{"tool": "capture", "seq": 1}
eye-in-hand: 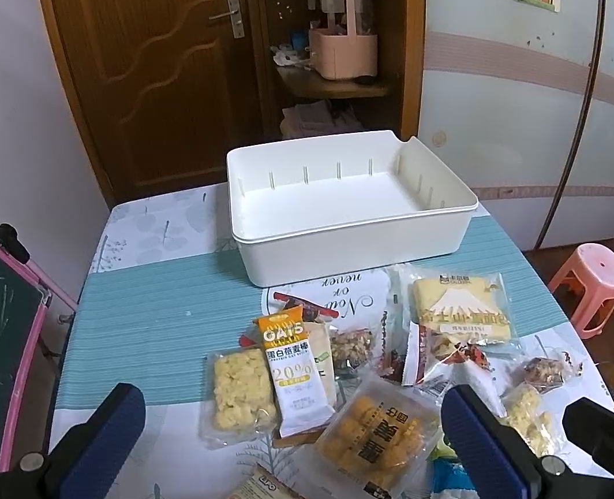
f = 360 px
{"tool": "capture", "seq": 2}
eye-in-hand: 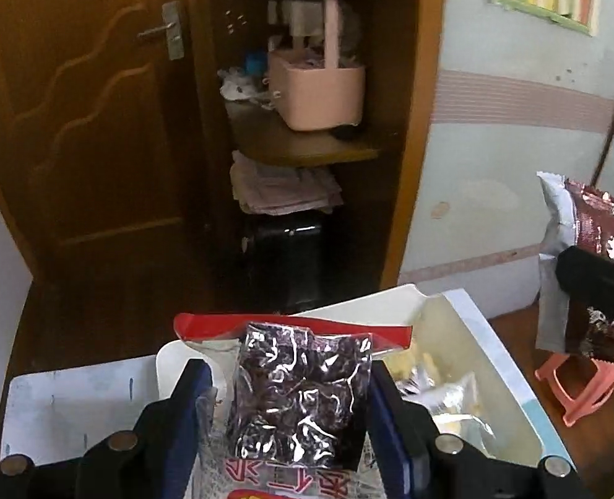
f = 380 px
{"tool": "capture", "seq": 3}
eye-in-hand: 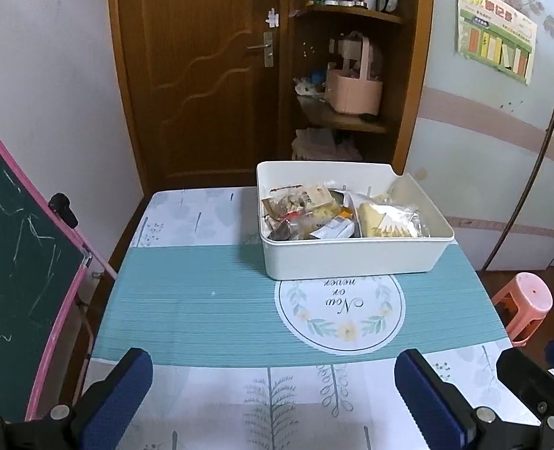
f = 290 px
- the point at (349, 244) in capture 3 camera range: 39.1 cm.
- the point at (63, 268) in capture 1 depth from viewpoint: 115.3 cm.
